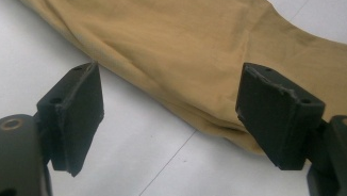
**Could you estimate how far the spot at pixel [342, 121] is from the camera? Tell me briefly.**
7.6 centimeters, roughly.

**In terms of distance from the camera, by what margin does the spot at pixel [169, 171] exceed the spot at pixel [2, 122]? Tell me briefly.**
9.1 centimeters farther.

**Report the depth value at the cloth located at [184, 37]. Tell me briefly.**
It's 20.9 centimeters away.

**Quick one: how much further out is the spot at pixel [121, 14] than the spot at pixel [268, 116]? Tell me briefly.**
10.5 centimeters more distance.

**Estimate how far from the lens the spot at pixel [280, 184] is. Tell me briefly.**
17.9 centimeters, roughly.

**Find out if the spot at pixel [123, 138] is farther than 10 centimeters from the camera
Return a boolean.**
true

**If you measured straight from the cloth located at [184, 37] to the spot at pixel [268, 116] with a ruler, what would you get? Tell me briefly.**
13.4 centimeters or so.

